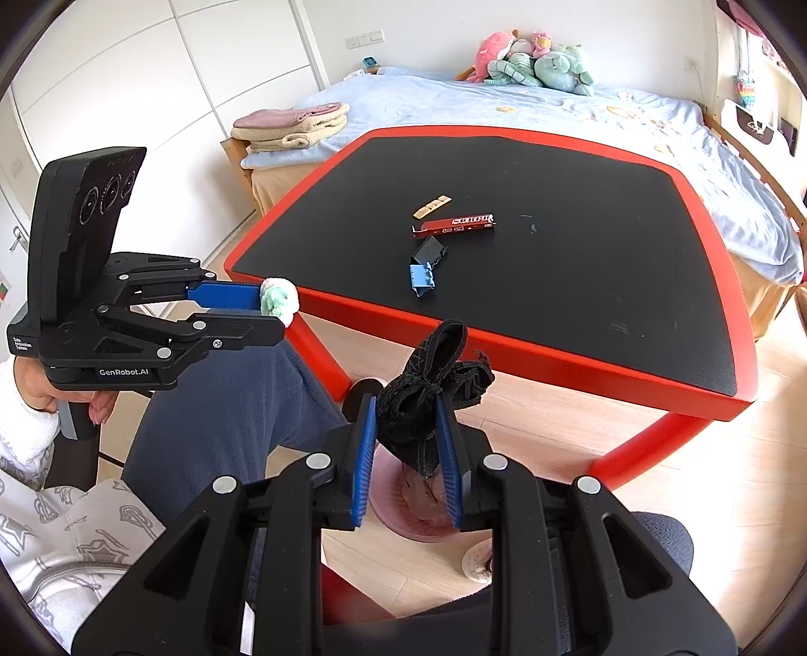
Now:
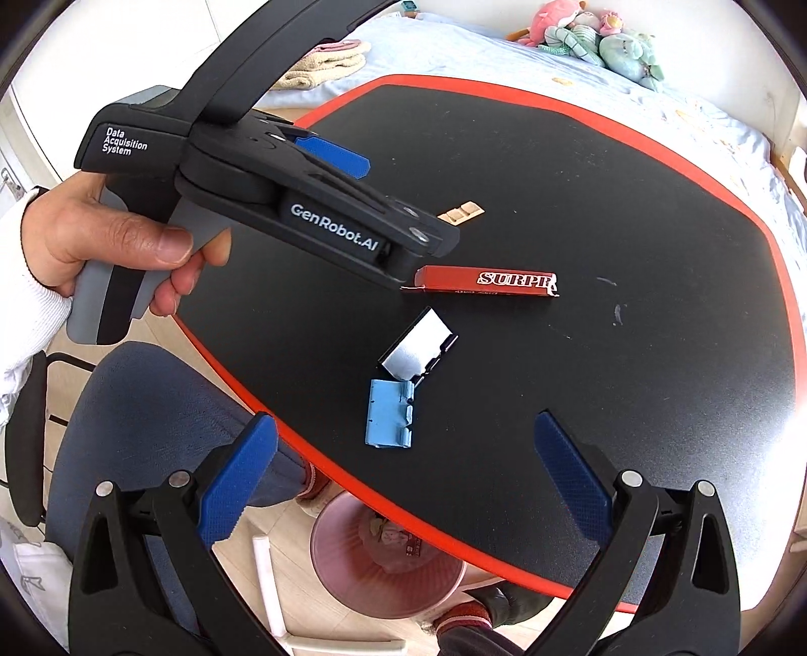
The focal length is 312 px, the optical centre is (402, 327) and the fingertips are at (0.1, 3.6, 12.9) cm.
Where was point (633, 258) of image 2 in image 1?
[544, 203]
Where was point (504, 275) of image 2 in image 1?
[465, 218]
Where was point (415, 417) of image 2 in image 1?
[434, 278]
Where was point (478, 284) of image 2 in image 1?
[452, 224]
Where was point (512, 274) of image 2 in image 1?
[469, 217]
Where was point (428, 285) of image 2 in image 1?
[427, 229]
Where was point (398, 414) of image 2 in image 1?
[426, 275]
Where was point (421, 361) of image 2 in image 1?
[432, 257]
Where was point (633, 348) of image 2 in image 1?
[546, 241]
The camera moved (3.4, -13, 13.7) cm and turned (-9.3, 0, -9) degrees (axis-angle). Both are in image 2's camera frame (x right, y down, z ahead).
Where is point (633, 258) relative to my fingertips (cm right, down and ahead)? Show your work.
Match in image 1: (544, 203)
Lens distortion: too large to triangulate
Depth ≈ 18.2 cm
Right of the camera ≈ 17.2 cm
Down from the camera ≈ -5.2 cm
Offset = (right, down, depth) − fingertips = (17.2, -5.2, 18.2) − (0.1, 3.6, 12.9) = (17.1, -8.8, 5.3) cm
If I closed now, would that point be between the fingertips? no
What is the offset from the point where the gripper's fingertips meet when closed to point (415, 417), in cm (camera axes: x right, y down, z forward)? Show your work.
Match in image 1: (434, 278)
Lens distortion: small
Without the rotation = (434, 278) rotated by (9.3, 0, 9) degrees = (447, 230)
Disparity in y = 230 − 417 = -187 px
Pixels from centre = 230 − 327 = -97 px
Depth = (focal length × move down − pixels from centre × move ahead) / disparity = (312 × (-13) − (-97) × 13.7) / (-187) = (-4056 − (-1328.9)) / (-187) = -2727.1 / (-187) = 14.6 cm
Right of the camera ≈ 0.6 cm
Down from the camera ≈ 4.4 cm
Offset = (right, down, depth) − fingertips = (0.6, 4.4, 14.6) − (0.1, 3.6, 12.9) = (0.5, 0.8, 1.7) cm
If I closed now, would that point be between the fingertips? maybe
